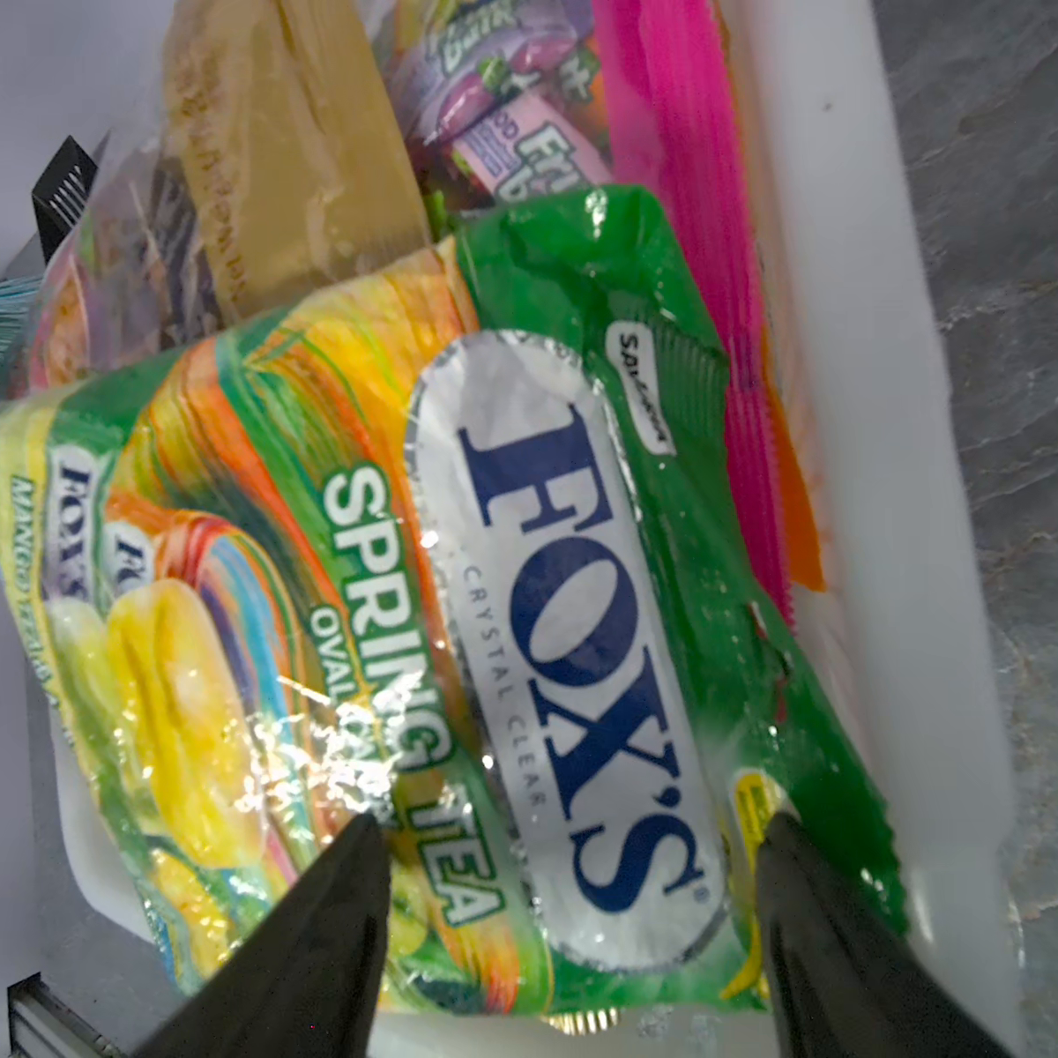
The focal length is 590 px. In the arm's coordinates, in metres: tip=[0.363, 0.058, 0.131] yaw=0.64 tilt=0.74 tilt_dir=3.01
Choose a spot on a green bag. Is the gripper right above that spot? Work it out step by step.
Green bag: pixel (356, 549)
Going straight down, the gripper lands at: (568, 854)
Gap right in the image: about -0.029 m
Gap up in the image: about 0.045 m
Image right, in the arm's axes = (cos(yaw), sin(yaw)) = (cos(0.64), sin(0.64)) = (0.802, 0.597)
Image up, in the arm's axes = (-sin(yaw), cos(yaw)) = (-0.597, 0.802)
Move = gap right * image right + gap up * image up = -0.029 * (0.802, 0.597) + 0.045 * (-0.597, 0.802) = (-0.050, 0.019) m
Goal = tip + move = (0.363, 0.058) + (-0.050, 0.019) = (0.313, 0.077) m
Distance to move = sqrt((-0.050)^2 + 0.019^2) = 0.053 m
Lined up (within 0.02 m)? 0.053 >= 0.02, so no
